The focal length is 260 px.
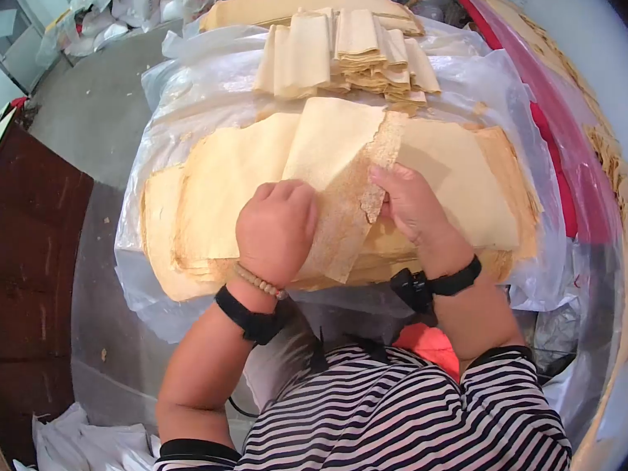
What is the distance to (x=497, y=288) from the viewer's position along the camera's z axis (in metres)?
0.29

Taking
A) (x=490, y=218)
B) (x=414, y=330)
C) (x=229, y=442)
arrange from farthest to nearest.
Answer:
1. (x=414, y=330)
2. (x=490, y=218)
3. (x=229, y=442)

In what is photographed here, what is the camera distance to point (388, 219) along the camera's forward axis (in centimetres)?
38.1

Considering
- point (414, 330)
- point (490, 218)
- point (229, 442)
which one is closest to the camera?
point (229, 442)

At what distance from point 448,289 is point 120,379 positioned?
1391 mm

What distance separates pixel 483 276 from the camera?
288 mm

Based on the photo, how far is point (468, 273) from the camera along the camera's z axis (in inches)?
11.36

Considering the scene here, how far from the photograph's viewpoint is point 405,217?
309mm

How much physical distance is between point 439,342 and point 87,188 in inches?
73.30

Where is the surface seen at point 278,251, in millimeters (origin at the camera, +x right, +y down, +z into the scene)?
(-40, 18, 285)

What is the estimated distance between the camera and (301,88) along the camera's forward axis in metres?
0.49

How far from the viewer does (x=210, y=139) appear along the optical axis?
449 mm

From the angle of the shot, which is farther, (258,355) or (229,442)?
(258,355)

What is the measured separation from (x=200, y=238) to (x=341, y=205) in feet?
0.76

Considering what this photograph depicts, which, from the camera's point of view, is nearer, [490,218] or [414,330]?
[490,218]

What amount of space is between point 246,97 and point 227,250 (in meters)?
0.38

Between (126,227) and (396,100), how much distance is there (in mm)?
690

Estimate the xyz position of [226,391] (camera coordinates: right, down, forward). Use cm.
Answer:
(-10.2, 18.4, 24.9)

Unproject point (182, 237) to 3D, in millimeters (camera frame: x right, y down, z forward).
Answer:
(-226, 3, 402)

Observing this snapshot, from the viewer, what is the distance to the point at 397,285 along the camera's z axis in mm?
346

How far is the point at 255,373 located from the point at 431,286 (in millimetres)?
362

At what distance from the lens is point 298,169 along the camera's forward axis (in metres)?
0.38

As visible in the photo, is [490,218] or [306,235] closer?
[306,235]
